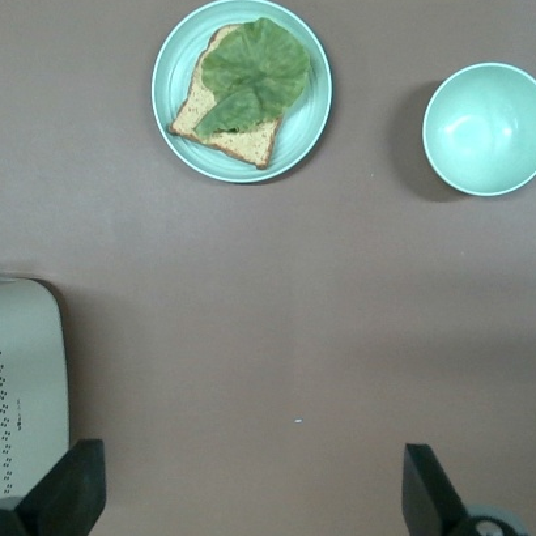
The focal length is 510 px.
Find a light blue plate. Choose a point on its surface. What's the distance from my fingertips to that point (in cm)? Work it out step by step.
Where the fingertips would meet: at (254, 471), depth ≈ 16.4 cm
Light blue plate: at (303, 120), depth ≈ 56.9 cm
Forward = object depth - fingertip depth = 56.9 - 16.4 = 40.5 cm
Right of the fingertips ≈ 3.0 cm
Down from the fingertips ≈ -24.1 cm
Straight-line distance = sqrt(forward^2 + right^2 + down^2) = sqrt(40.5^2 + 3.0^2 + (-24.1)^2) = 47.2 cm
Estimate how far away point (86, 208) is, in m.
0.595
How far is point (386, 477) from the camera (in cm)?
61.0
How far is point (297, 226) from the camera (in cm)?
58.7
